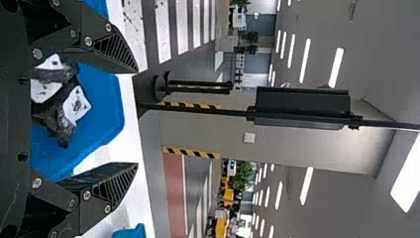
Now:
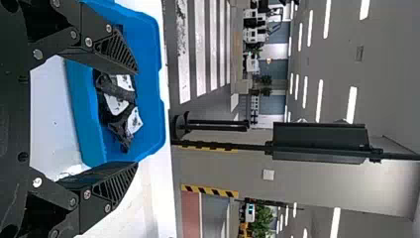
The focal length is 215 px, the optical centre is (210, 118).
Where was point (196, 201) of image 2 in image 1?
[179, 161]
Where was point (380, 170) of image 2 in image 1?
[356, 133]
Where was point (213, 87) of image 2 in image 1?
[196, 44]
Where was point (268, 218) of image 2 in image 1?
[249, 172]
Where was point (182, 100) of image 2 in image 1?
[162, 59]
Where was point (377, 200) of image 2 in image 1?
[349, 161]
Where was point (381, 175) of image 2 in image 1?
[354, 137]
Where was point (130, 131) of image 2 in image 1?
[69, 119]
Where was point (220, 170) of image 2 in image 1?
[202, 132]
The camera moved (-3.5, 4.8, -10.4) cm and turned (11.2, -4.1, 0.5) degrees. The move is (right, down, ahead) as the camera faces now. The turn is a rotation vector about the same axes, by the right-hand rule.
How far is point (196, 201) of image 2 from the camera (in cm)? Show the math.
Same point in image 1: (179, 161)
Lens distortion: small
With the camera's turn undone = (179, 161) rotated by (-11.2, 4.1, -0.5) degrees = (194, 207)
Parallax in y = 207 - 201 = 6 px, too small to triangulate
Estimated depth ~ 370.1 cm
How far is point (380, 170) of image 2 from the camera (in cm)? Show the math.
Same point in image 1: (356, 133)
Lens distortion: small
With the camera's turn undone = (356, 133) rotated by (-11.2, 4.1, -0.5) degrees = (386, 177)
Parallax in y = 177 - 170 = 7 px, too small to triangulate
Estimated depth ~ 228.2 cm
